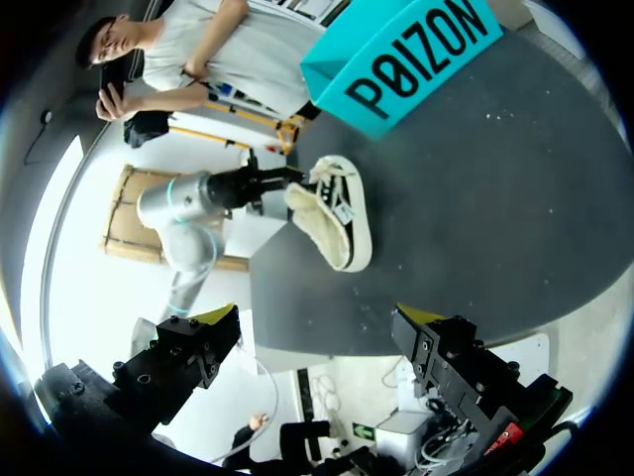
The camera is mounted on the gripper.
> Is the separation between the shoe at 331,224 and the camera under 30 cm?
No.
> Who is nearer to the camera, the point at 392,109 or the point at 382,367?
The point at 392,109.
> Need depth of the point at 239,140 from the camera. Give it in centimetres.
214.6 cm.
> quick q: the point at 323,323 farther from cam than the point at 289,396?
No.
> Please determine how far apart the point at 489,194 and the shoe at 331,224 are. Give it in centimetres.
26.4 cm.
